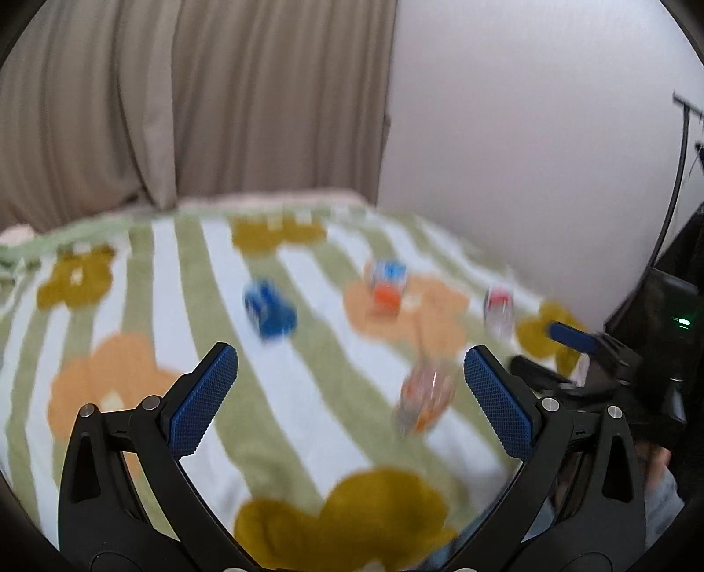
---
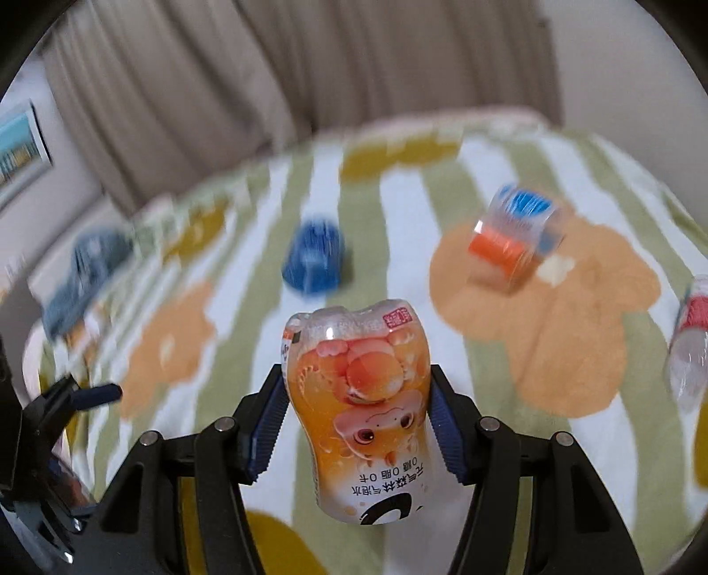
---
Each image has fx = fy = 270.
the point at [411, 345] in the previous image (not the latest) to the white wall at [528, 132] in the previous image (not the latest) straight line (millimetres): 749
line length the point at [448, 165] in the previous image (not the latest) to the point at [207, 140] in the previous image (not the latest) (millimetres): 913
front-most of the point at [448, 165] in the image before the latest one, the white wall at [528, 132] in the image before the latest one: white wall at [528, 132] in the image before the latest one
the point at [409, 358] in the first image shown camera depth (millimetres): 388
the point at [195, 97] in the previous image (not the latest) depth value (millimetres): 711
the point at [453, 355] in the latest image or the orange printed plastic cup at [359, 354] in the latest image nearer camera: orange printed plastic cup at [359, 354] in the latest image
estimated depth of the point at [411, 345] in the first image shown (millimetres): 415
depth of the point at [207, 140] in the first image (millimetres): 826
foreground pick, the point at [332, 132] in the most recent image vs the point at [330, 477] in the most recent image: point at [330, 477] in the most recent image
